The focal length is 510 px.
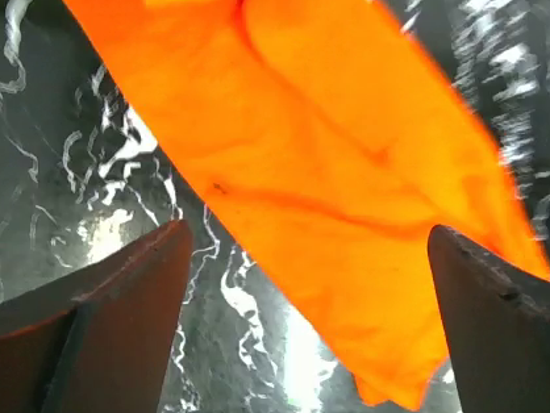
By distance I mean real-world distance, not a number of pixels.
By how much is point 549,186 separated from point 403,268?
15.1 cm

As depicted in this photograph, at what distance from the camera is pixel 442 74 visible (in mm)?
400

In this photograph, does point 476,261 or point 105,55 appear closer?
point 476,261

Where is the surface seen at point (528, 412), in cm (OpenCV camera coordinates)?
(4.2, 3.4, 8.3)

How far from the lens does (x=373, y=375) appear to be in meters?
0.377

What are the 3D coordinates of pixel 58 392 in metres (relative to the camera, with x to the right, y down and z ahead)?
(-0.032, 0.028, 0.082)

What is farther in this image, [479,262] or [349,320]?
[349,320]

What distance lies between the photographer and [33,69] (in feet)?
1.182

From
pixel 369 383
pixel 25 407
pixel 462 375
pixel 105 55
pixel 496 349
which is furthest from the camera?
pixel 369 383

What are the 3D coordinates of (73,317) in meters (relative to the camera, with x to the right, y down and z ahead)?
(-0.033, 0.018, 0.087)

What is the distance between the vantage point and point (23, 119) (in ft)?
1.181

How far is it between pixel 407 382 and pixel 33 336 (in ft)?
1.155

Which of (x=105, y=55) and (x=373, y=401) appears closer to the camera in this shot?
(x=105, y=55)

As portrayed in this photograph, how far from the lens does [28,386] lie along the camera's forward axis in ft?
0.241

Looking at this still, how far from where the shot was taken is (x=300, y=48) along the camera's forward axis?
368mm

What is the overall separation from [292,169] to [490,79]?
0.605 feet

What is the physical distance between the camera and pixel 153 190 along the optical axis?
1.218 ft

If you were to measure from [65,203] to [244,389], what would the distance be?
18.2cm

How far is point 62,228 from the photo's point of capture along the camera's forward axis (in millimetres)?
364

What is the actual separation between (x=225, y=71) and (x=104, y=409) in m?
0.299

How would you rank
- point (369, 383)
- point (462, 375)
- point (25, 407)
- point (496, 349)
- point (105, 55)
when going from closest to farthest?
point (25, 407) < point (496, 349) < point (462, 375) < point (105, 55) < point (369, 383)

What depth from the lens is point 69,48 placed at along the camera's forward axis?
363mm
